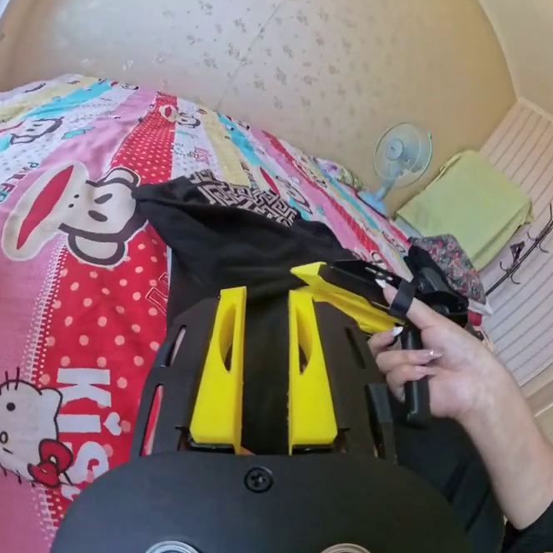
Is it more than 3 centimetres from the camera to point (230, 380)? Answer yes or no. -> yes
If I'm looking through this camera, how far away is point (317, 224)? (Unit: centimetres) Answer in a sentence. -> The range from the camera to point (317, 224) is 49.9 centimetres.
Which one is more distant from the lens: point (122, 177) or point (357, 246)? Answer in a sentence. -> Checking point (122, 177) against point (357, 246), the farther from the camera turns out to be point (357, 246).
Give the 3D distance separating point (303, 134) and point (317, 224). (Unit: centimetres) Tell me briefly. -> Straight-line distance, point (303, 134) to point (317, 224): 124.1 centimetres.
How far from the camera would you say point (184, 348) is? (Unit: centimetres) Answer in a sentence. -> The camera is separated from point (184, 348) by 8.2 centimetres.
